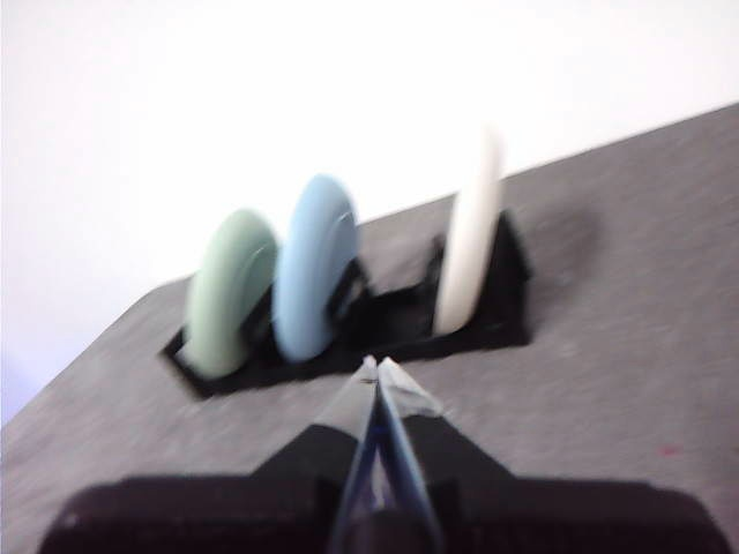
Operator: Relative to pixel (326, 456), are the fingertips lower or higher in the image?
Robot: higher
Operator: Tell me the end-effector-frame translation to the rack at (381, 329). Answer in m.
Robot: 0.004 meters to the right, then 0.187 meters down, then 0.390 meters forward
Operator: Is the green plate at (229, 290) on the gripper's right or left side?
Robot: left
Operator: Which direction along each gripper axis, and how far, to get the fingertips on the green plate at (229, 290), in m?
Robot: 0.149 meters to the left, then 0.130 meters down, then 0.365 meters forward
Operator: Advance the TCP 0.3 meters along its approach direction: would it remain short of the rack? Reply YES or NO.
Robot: YES
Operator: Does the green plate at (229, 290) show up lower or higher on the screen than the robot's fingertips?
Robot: higher
